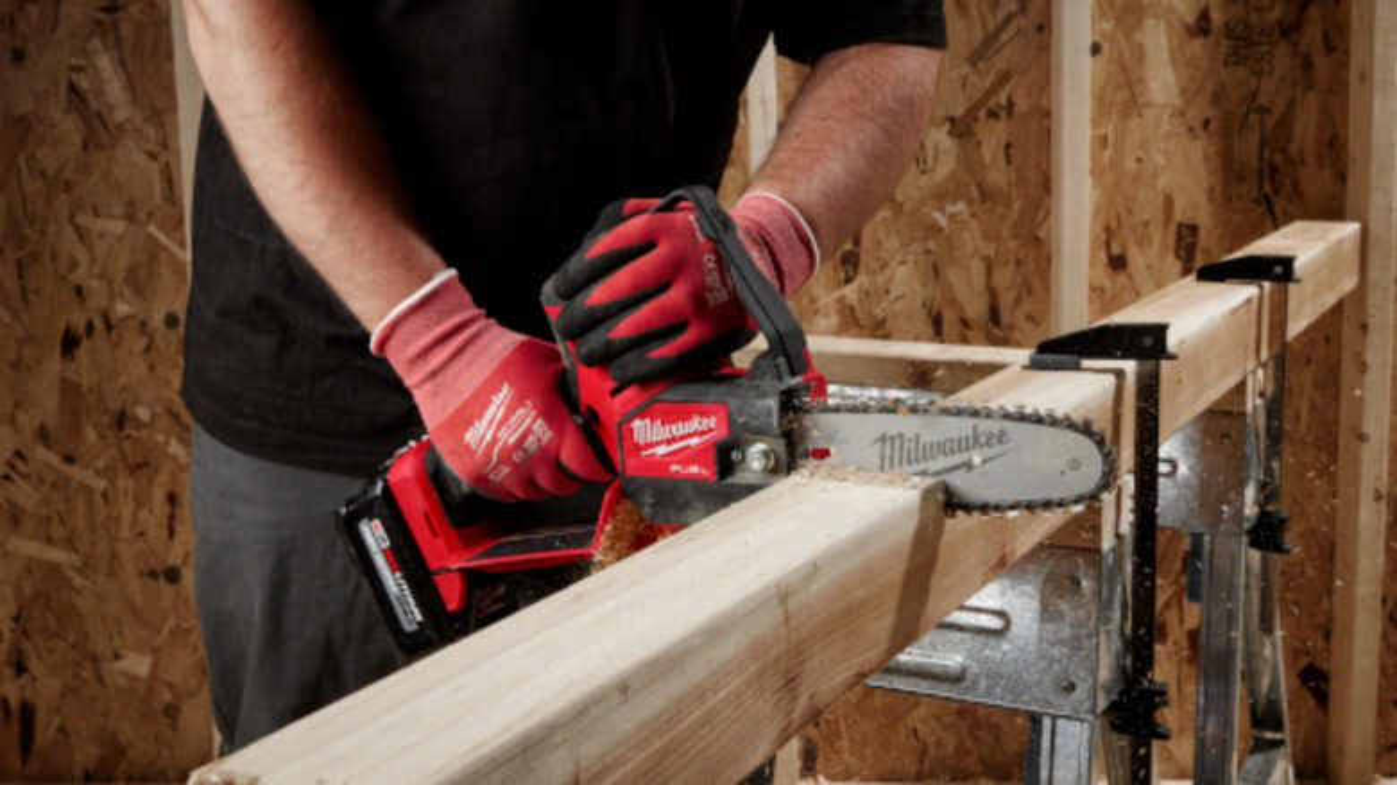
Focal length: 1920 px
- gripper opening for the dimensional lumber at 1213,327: 8 centimeters
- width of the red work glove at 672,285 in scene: 10 centimeters
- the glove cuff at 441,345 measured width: 9 centimeters
